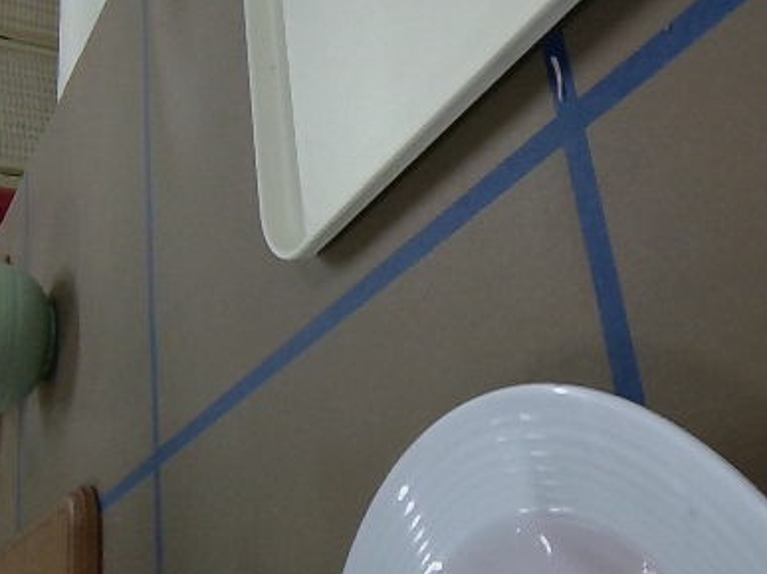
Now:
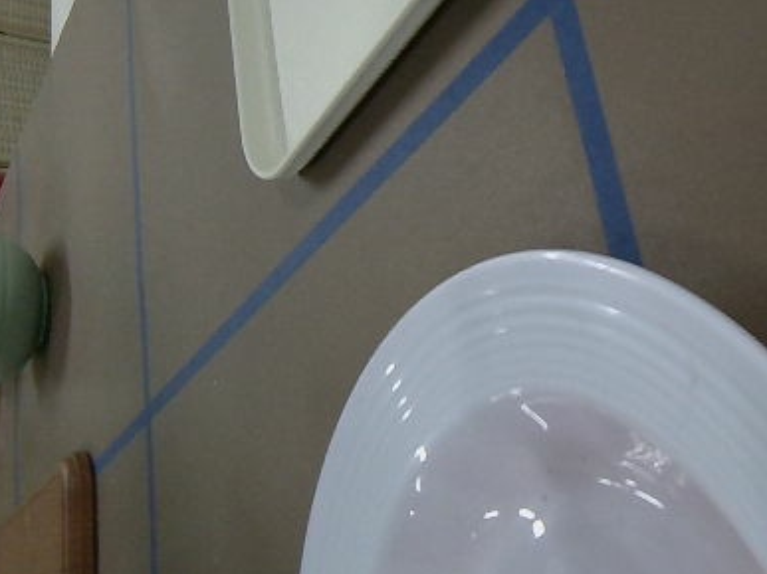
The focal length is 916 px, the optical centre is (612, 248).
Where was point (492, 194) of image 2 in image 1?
[504, 305]
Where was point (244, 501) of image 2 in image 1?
[253, 560]
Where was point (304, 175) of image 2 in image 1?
[320, 256]
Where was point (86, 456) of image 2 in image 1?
[92, 491]
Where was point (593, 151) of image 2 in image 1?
[601, 282]
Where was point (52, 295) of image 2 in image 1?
[60, 326]
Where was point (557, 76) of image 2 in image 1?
[569, 204]
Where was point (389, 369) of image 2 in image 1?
[406, 481]
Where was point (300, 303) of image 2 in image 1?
[313, 377]
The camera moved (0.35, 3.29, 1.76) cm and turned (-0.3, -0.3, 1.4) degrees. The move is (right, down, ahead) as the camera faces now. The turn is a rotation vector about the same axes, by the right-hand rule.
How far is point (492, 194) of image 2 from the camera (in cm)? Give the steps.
Match in image 1: (504, 305)
Lens distortion: small
Corrected for the turn = (504, 305) rotated by (0.3, 0.3, -1.4) degrees = (510, 303)
Disparity in y = 303 - 194 = 109 px
Pixels from centre = 303 - 248 = 55 px
Depth = (focal length * move down - pixels from centre * move ahead) / disparity = (916 * 3.29 - 55 * 1.76) / 109 = (3013.64 - 96.8) / 109 = 2916.84 / 109 = 26.8 cm
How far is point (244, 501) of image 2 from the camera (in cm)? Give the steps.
Match in image 1: (253, 560)
Lens distortion: small
Corrected for the turn = (253, 560) rotated by (0.3, 0.3, -1.4) degrees = (267, 563)
Disparity in y = 563 - 501 = 62 px
Pixels from centre = 563 - 248 = 315 px
Depth = (focal length * move down - pixels from centre * move ahead) / disparity = (916 * 3.29 - 315 * 1.76) / 62 = (3013.64 - 554.4) / 62 = 2459.24 / 62 = 39.7 cm
